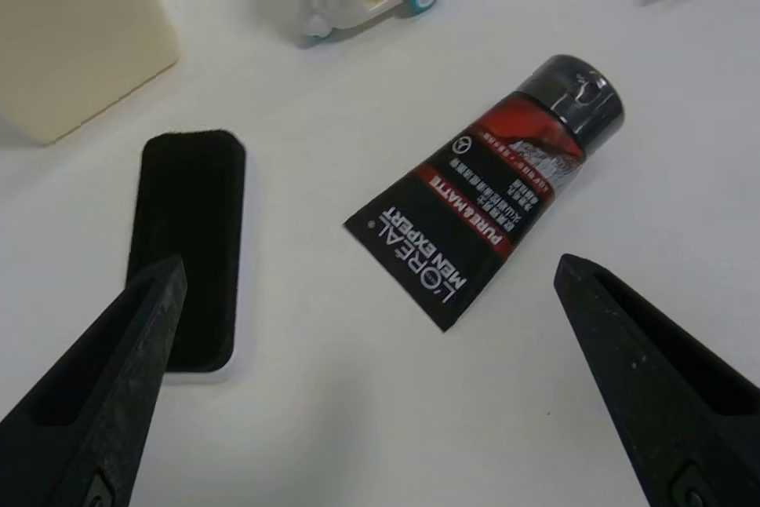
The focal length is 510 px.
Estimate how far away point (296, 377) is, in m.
0.251
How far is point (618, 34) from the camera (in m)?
0.281
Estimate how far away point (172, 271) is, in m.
0.114
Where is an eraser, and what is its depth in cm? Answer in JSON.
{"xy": [190, 243], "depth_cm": 24.6}
